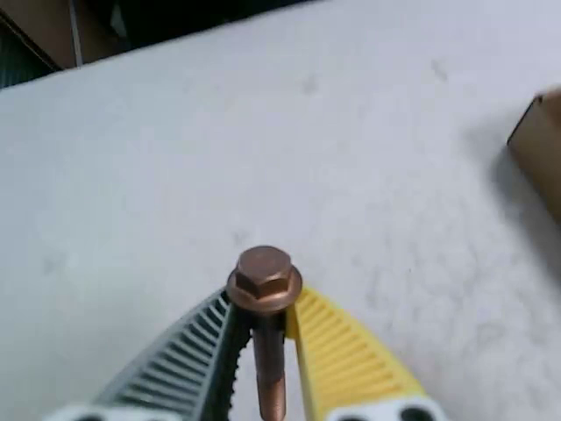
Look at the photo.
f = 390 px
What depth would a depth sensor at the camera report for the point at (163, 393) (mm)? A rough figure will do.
79 mm

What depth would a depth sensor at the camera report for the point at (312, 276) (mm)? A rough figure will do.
285 mm

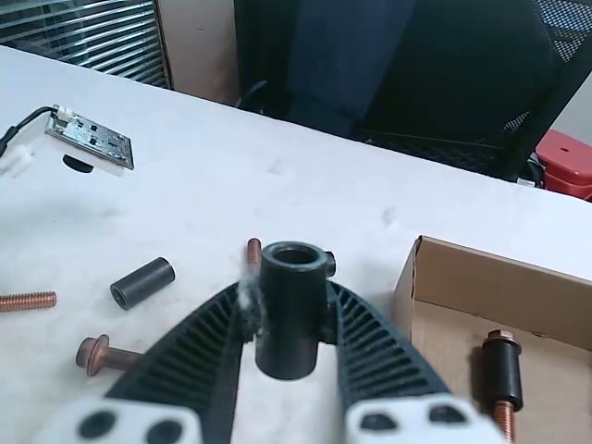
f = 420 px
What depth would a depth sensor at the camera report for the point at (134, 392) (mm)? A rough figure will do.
85 mm

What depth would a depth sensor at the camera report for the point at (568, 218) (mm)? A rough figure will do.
411 mm

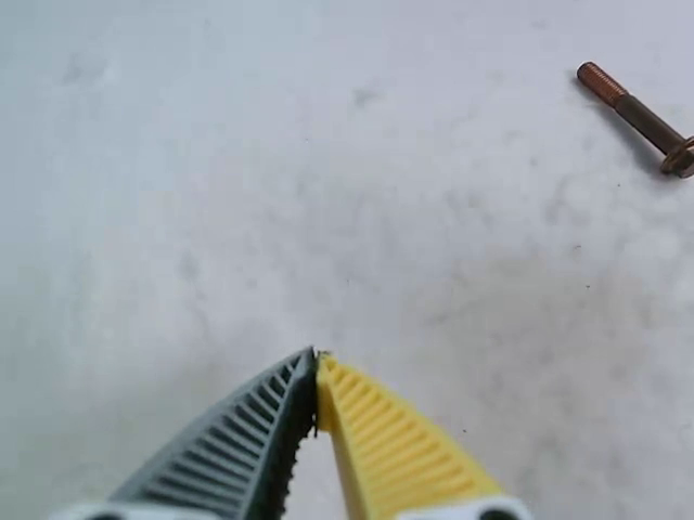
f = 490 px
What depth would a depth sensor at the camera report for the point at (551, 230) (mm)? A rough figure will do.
205 mm

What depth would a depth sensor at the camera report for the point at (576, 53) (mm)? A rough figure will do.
256 mm

